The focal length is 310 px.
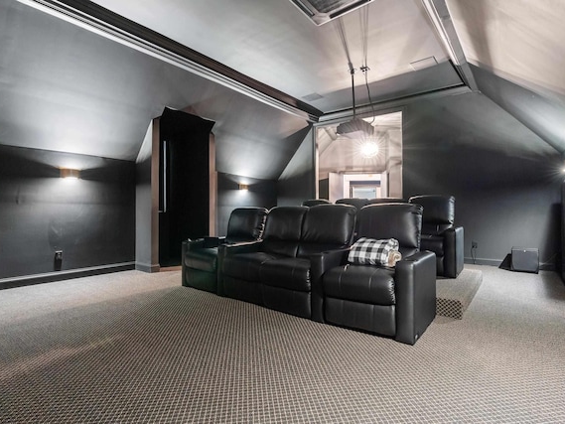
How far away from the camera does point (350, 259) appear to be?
300 centimetres

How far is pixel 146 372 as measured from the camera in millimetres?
1998

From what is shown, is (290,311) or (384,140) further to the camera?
(384,140)

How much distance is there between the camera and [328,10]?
3059mm

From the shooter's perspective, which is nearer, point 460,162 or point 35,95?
point 35,95

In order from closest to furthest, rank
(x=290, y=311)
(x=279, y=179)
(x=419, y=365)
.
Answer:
1. (x=419, y=365)
2. (x=290, y=311)
3. (x=279, y=179)

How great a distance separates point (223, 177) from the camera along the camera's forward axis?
23.5ft

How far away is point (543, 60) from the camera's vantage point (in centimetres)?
268

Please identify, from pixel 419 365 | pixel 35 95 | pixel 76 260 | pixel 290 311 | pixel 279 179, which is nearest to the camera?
pixel 419 365

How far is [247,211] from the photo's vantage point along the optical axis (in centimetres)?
461

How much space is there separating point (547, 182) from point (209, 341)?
18.5 ft

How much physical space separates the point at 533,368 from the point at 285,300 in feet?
6.34

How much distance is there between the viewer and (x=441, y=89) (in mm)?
5699

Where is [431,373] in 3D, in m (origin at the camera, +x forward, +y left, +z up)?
(1.92, -0.93, -1.00)

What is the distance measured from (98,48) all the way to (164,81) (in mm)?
988

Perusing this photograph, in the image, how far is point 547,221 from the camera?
4944 mm

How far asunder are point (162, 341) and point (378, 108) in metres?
5.95

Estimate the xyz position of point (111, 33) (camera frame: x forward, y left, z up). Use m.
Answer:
(3.69, 1.99, 2.08)

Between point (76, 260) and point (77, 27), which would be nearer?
point (77, 27)

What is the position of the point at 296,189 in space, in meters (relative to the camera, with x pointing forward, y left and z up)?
(8.06, -0.37, 0.59)

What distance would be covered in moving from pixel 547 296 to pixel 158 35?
18.6ft

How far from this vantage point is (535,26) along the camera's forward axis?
2364 mm

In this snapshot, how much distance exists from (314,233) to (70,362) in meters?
2.45
